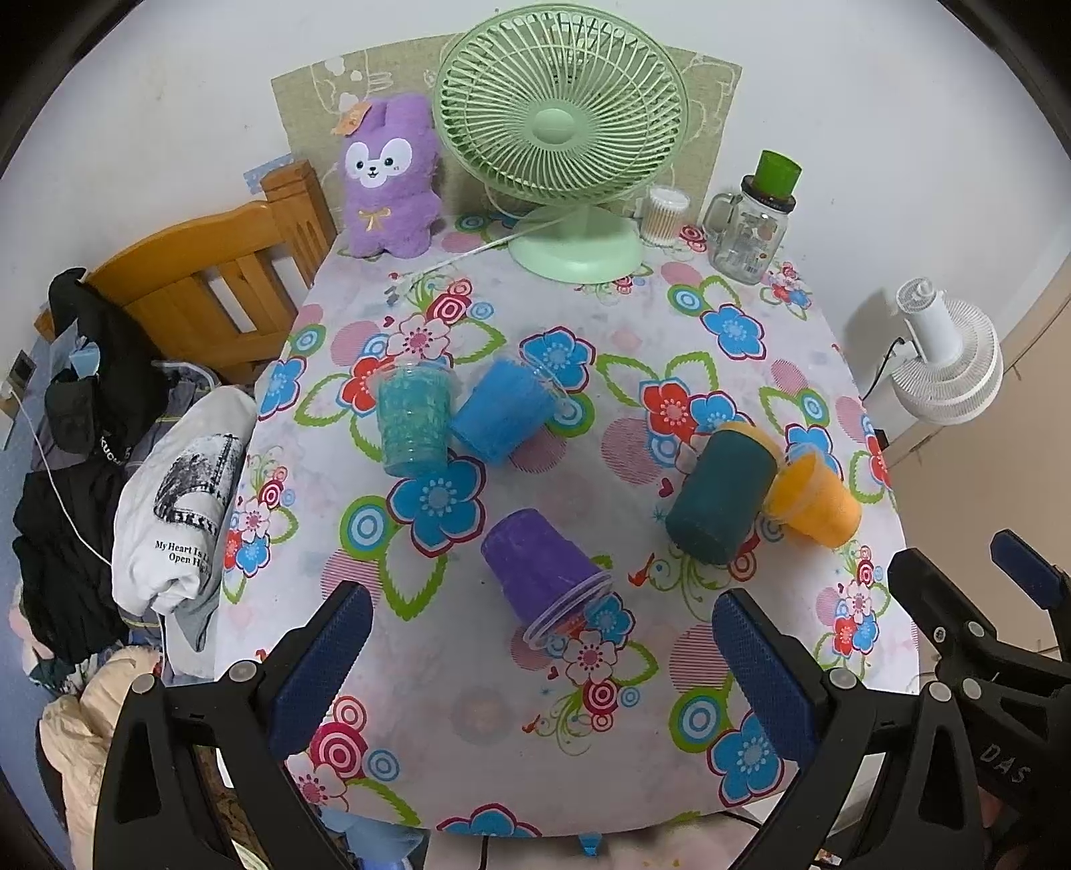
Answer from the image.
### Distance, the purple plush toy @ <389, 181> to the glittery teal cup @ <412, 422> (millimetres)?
324

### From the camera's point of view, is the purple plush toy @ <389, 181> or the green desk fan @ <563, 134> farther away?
purple plush toy

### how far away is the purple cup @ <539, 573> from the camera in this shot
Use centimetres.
25.2

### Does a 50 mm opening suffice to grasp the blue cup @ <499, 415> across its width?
no

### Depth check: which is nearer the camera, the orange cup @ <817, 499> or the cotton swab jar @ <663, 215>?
orange cup

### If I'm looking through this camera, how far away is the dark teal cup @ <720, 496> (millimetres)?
288

